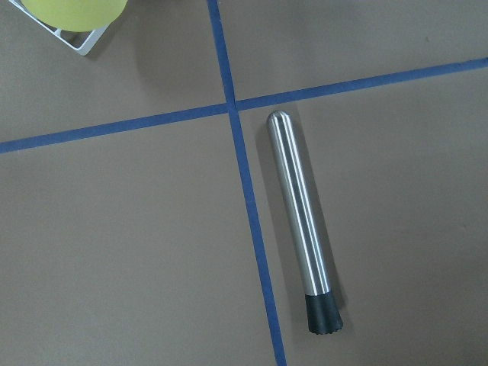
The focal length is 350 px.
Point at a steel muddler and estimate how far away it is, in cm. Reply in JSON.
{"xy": [301, 229], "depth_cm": 32.9}
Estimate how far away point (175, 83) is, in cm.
34.0
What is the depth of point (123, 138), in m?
0.337
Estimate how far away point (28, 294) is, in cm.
33.1
